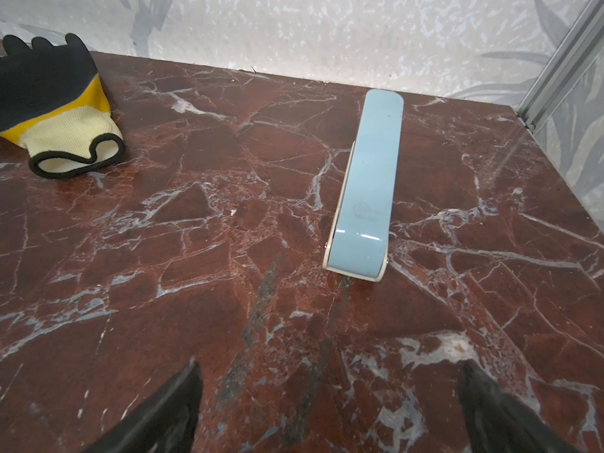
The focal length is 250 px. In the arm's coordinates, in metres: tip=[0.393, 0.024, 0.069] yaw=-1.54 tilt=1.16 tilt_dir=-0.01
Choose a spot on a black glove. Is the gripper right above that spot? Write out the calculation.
Black glove: pixel (40, 101)
Spot straight below the gripper: (313, 400)
Gap right in the picture ~ -0.255 m
Gap up in the picture ~ 0.211 m
Picture right, in the arm's axes = (cos(yaw), sin(yaw)) = (cos(-1.54), sin(-1.54)) = (0.031, -1.000)
Picture up, in the arm's axes = (-sin(yaw), cos(yaw)) = (1.000, 0.031)
Move = gap right * picture right + gap up * picture up = -0.255 * (0.031, -1.000) + 0.211 * (1.000, 0.031) = (0.203, 0.262) m
Target = tip + move = (0.393, 0.024) + (0.203, 0.262) = (0.596, 0.286) m
Length of the move = sqrt(0.203**2 + 0.262**2) = 0.331 m
Lined up (within 0.02 m)? 0.331 >= 0.02, so no
